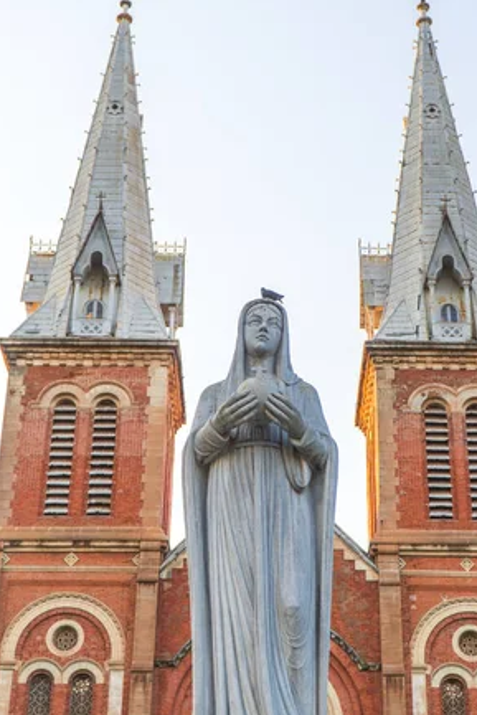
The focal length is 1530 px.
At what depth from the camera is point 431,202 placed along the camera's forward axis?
37316 millimetres

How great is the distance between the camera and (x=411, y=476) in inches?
1254

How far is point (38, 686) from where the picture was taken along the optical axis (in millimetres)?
29793

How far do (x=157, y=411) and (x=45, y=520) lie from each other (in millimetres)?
3355

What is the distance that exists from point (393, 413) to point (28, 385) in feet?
26.1

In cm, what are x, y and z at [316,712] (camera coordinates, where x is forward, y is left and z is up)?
(772, -39, -179)

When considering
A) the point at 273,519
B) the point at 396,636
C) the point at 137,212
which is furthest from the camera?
the point at 137,212

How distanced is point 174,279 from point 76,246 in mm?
3116

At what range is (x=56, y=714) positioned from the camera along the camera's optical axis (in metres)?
29.3

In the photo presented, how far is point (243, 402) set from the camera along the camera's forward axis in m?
7.96

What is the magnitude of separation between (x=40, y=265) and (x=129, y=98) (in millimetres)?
5187

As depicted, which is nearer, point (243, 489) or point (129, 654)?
point (243, 489)

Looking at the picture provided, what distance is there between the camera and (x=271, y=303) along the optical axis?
852cm

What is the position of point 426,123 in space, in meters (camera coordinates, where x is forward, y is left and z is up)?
(39.42, -4.87, 6.06)

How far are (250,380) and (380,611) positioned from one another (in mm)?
22863

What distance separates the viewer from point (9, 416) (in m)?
32.8

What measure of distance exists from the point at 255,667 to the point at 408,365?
26.0 m

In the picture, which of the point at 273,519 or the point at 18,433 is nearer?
the point at 273,519

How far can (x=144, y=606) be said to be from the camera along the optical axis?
3021cm

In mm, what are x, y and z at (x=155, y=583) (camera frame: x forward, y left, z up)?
(30497, 1643, -4503)

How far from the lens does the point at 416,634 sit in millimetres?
30069

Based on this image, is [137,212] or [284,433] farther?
[137,212]

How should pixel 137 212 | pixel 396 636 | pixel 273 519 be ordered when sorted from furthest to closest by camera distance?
1. pixel 137 212
2. pixel 396 636
3. pixel 273 519
